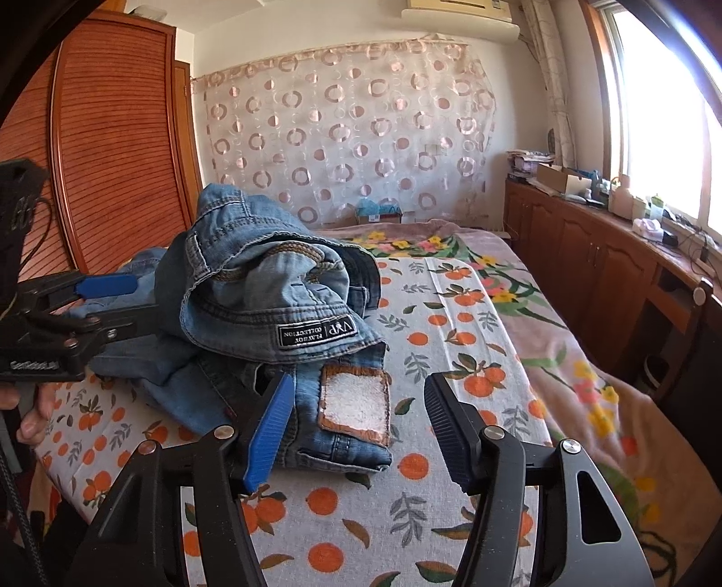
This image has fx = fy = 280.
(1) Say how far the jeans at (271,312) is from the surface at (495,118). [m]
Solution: 2.06 m.
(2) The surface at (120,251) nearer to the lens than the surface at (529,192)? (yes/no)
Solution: Yes.
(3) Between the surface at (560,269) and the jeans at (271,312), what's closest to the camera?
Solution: The jeans at (271,312).
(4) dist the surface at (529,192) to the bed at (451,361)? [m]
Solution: 1.67 m.
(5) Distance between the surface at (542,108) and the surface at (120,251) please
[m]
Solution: 2.56 m.
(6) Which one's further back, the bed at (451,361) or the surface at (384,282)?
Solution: The surface at (384,282).
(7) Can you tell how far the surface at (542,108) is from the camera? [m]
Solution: 1.32 m.
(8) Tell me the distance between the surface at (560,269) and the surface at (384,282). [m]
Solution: 1.31 m.
